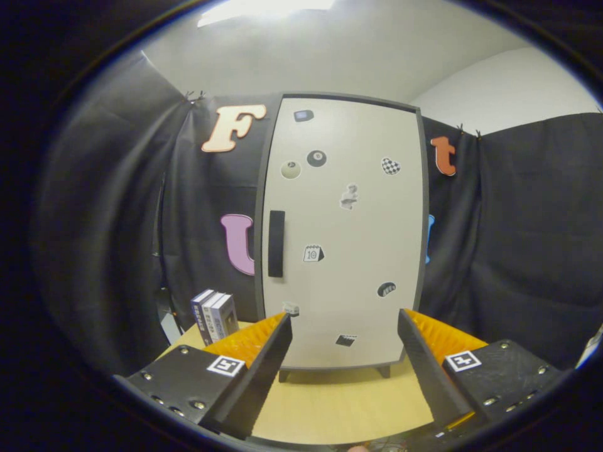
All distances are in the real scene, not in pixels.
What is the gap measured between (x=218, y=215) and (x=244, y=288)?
0.37 meters

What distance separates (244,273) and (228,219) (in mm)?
266

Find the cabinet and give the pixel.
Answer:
(341,232)

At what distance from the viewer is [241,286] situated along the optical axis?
837mm

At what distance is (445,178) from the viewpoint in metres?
0.89

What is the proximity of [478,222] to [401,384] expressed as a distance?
1.04 m

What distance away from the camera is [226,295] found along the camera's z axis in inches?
28.05

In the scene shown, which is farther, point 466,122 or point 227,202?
point 466,122

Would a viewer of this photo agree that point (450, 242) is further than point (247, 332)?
Yes

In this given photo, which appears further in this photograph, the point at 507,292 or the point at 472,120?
the point at 472,120

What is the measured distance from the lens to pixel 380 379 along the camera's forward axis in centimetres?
44.7

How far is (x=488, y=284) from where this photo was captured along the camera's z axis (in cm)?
69.8

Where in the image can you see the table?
[335, 402]

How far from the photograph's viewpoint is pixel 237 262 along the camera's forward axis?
0.84 metres

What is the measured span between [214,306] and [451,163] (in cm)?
137.1

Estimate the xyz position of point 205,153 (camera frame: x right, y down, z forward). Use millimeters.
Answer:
(-465, -382, 837)

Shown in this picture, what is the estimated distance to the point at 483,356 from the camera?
0.148 ft

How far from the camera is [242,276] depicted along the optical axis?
838 mm

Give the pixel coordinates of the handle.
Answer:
(276,243)

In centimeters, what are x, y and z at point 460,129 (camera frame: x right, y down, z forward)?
(95.6, -74.4, 88.4)
